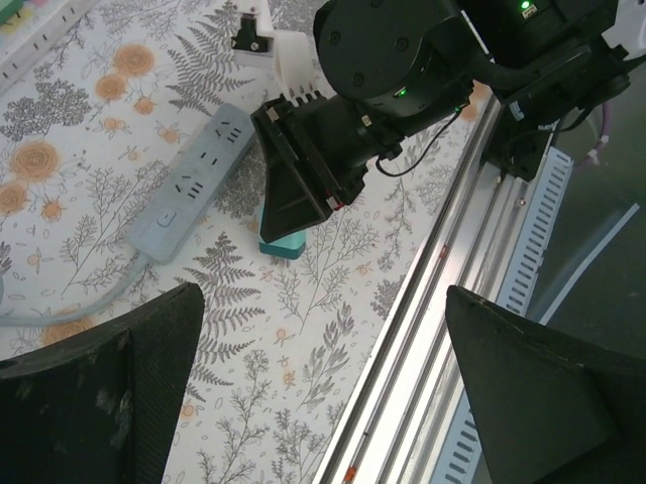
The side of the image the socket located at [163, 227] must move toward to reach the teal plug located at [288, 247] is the right.
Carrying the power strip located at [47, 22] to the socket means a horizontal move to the right in the frame.
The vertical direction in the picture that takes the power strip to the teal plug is down.
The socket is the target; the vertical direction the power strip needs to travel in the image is down.
